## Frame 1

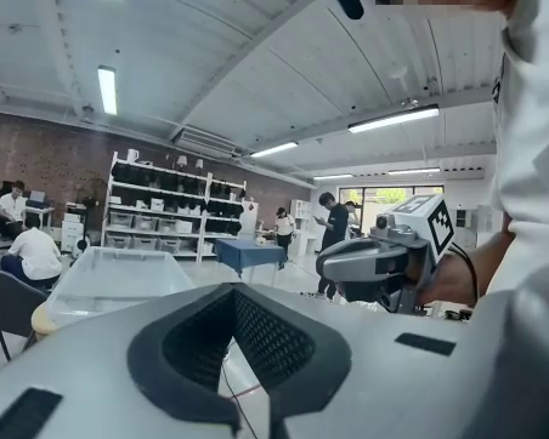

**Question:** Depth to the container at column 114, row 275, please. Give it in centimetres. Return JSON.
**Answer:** {"value_cm": 72}

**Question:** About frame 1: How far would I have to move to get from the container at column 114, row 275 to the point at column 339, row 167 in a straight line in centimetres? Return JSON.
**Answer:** {"value_cm": 526}

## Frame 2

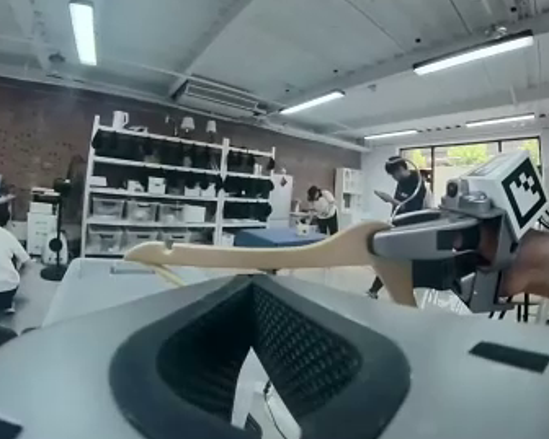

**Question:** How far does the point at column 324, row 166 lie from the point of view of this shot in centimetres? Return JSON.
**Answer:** {"value_cm": 589}

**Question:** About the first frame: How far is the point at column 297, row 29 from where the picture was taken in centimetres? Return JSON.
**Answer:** {"value_cm": 120}

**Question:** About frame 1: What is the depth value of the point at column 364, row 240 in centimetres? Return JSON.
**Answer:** {"value_cm": 27}

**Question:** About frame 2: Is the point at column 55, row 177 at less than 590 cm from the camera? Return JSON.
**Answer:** {"value": true}

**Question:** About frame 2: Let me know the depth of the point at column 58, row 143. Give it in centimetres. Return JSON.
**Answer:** {"value_cm": 283}

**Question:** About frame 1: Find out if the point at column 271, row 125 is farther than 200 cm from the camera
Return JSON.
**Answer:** {"value": true}

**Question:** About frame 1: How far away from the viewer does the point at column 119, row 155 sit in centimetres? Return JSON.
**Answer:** {"value_cm": 287}

